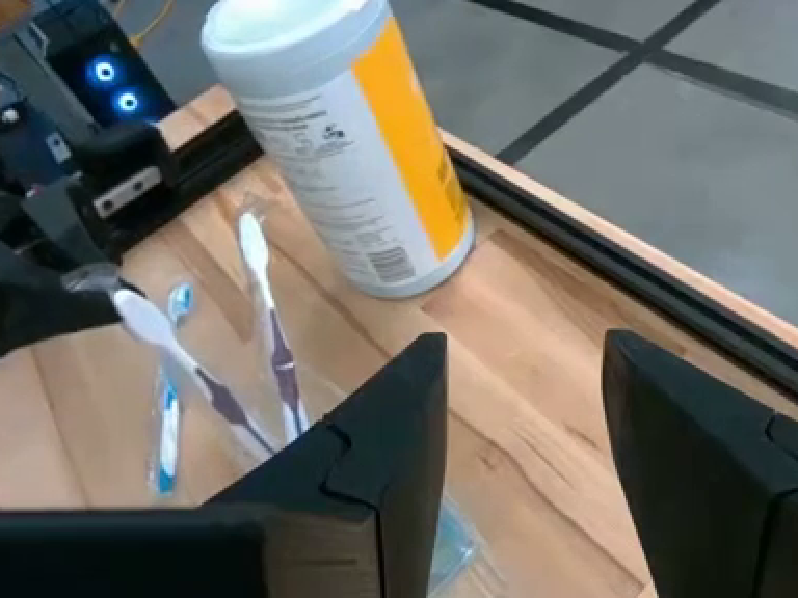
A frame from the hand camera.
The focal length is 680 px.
whats the distance gripper tips -> the toothbrush at [146, 320]
I need it in cm.

I'd put it at 23 centimeters.

how much left or right till im lined up with the yellow label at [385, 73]
I need it in cm.

Roughly 6 centimeters to the left for the yellow label.

